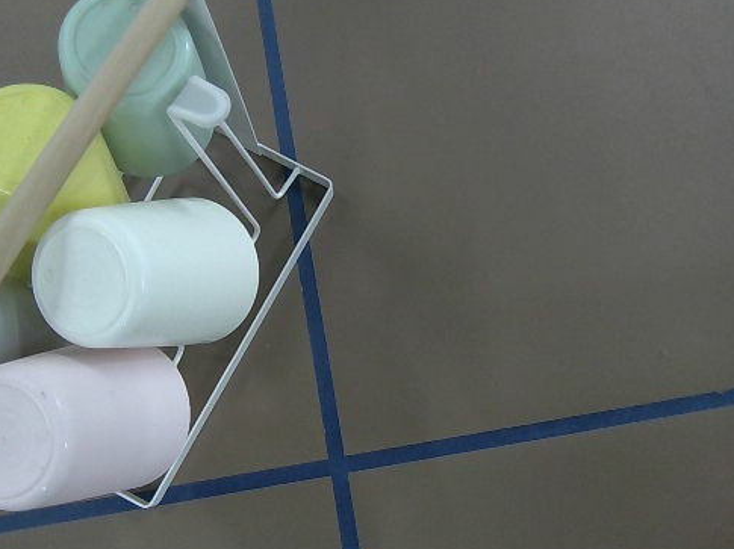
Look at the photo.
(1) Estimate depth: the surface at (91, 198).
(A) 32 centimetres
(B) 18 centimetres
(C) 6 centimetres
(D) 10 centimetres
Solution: A
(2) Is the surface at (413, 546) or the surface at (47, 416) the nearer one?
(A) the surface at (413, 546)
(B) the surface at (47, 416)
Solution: B
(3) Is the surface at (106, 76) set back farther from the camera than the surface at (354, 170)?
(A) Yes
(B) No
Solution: B
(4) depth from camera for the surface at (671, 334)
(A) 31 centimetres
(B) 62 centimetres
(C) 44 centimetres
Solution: C
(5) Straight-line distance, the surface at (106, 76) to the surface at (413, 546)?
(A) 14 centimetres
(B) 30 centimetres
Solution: B
